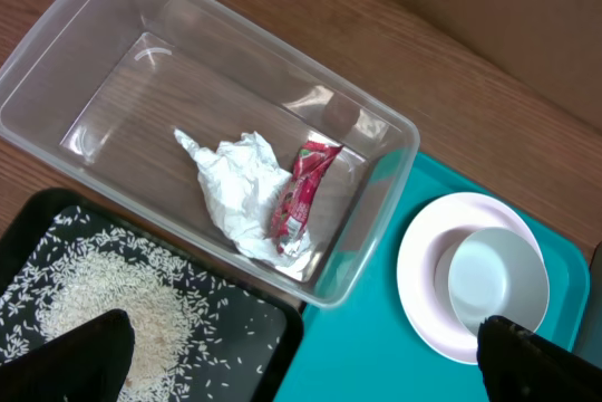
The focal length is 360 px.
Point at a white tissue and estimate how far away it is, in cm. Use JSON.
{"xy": [243, 179], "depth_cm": 34.6}
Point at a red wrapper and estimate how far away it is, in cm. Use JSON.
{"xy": [318, 154], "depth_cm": 39.2}
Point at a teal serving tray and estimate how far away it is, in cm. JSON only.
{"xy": [365, 361], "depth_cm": 38.4}
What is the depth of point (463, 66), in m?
0.473
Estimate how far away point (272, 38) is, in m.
0.316
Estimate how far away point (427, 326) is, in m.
0.394
